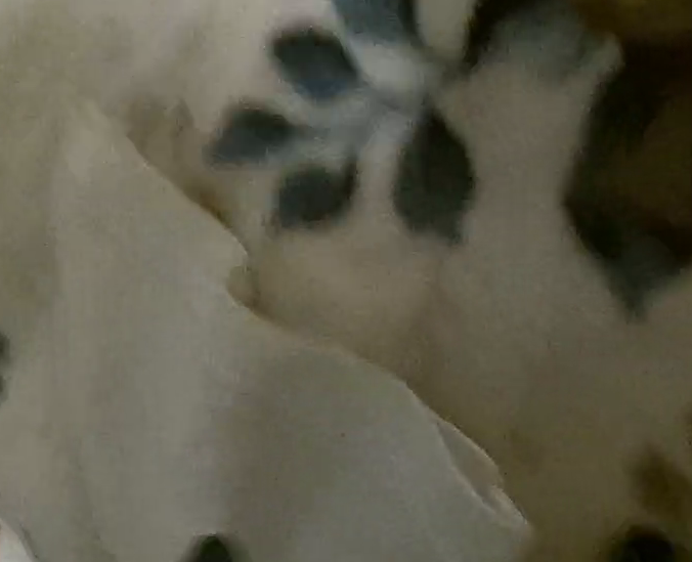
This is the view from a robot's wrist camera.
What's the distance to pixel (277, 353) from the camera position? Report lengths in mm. 107 mm
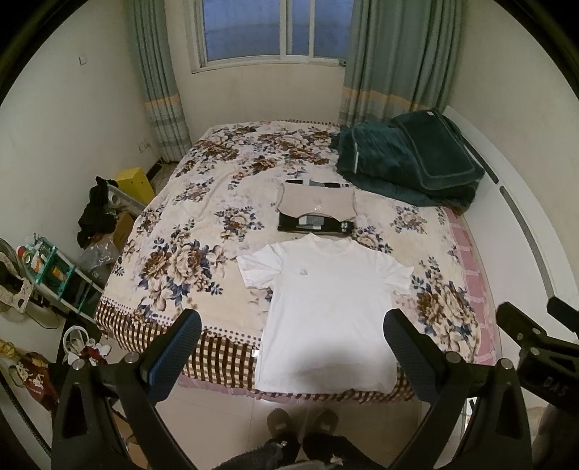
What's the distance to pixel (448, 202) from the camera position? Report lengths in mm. 919 mm
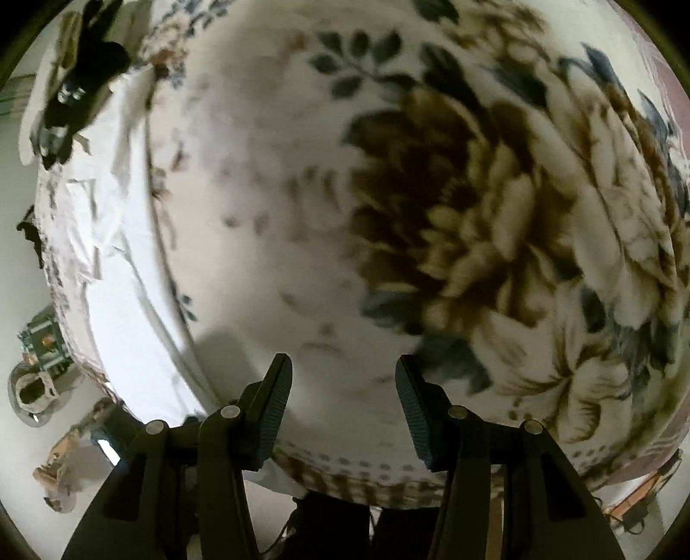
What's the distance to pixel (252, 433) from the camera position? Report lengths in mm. 66 mm
